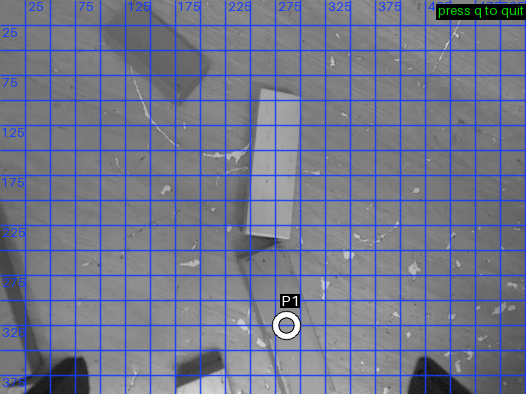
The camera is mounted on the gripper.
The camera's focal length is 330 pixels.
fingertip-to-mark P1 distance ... 107 millimeters.
